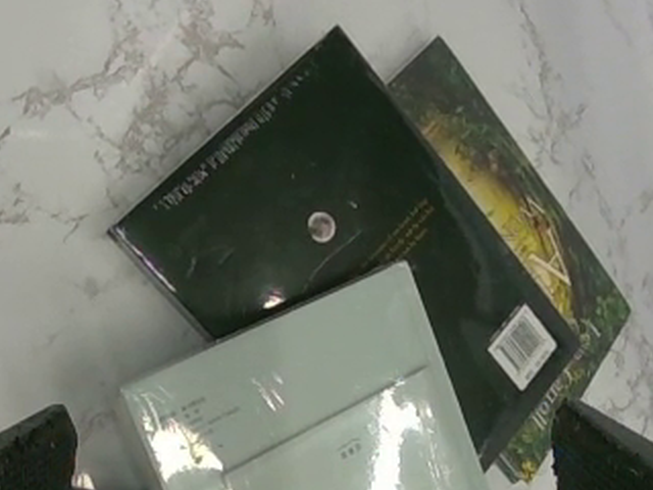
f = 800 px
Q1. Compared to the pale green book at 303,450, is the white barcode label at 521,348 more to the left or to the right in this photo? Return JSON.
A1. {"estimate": "right"}

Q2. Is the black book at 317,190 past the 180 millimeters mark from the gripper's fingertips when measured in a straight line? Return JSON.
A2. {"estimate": true}

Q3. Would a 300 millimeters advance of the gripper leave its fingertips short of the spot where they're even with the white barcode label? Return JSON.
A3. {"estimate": false}

